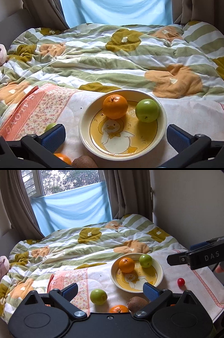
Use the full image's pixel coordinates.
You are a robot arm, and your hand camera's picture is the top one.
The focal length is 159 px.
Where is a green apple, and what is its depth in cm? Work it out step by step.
Pixel: (146, 110)
Opposite edges: (145, 98), (150, 122)
Span in the image = sqrt((150 - 145)^2 + (122 - 98)^2) = 25 px
Real span: about 5.5 cm
Distance = focal length * real span / span in the image = 159 * 5.5 / 25 = 35.0 cm
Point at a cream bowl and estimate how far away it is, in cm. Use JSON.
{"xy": [162, 125], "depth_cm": 32.5}
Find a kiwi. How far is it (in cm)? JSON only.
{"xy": [84, 163], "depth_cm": 28.1}
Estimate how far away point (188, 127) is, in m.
0.34
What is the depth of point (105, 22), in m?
1.58
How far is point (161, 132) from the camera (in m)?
0.31
